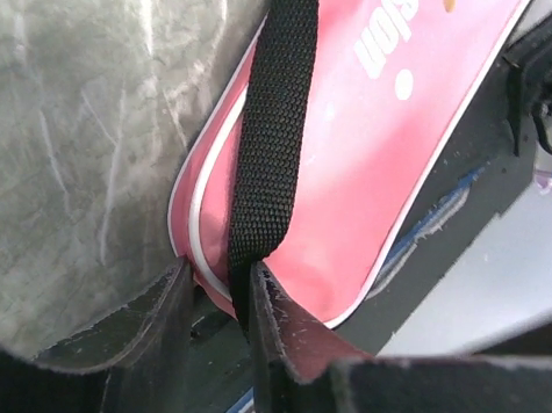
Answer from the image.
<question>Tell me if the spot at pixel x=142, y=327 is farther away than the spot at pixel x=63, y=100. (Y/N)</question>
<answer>N.</answer>
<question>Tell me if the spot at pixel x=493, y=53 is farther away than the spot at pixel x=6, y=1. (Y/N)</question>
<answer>Y.</answer>
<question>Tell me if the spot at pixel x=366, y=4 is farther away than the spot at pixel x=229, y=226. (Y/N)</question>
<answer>Y.</answer>
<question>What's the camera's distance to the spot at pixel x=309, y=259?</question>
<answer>173 millimetres.</answer>
